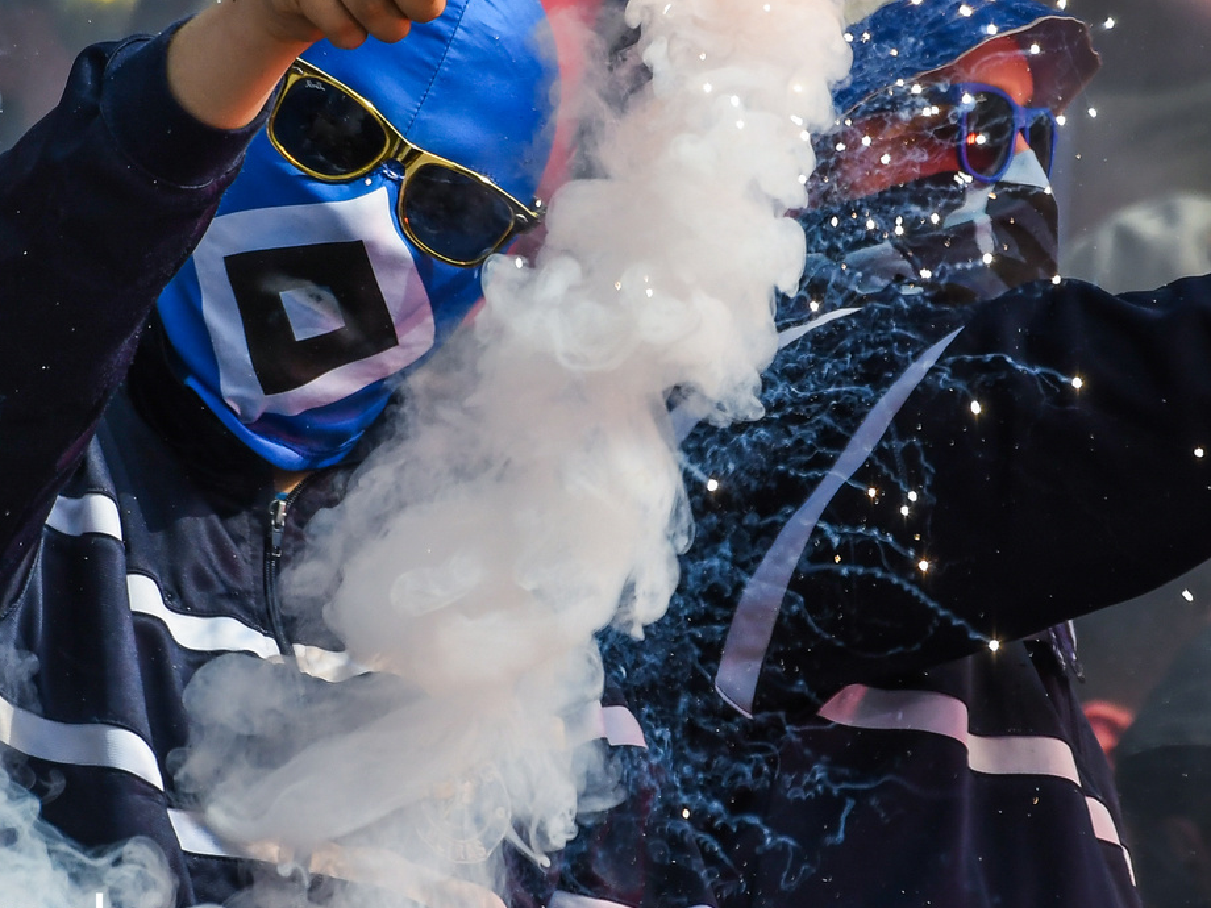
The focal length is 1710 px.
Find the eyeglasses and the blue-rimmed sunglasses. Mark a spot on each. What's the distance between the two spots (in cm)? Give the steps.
Eyeglasses: pixel (375, 144), depth ≈ 87.5 cm
Blue-rimmed sunglasses: pixel (970, 123), depth ≈ 93.0 cm
Difference across the image ≈ 32.3 cm
Depth difference = 93.0 − 87.5 = 5.5 cm
Distance = √(difference across the image² + depth difference²) = √(32.3² + 5.5²) = 32.8 cm
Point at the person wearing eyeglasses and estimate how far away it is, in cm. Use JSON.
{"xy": [211, 329], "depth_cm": 87.7}
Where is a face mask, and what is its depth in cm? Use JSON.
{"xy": [344, 246], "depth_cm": 86.7}
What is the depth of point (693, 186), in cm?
77.2
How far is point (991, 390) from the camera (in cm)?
78.6
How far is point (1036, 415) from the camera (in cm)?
77.2
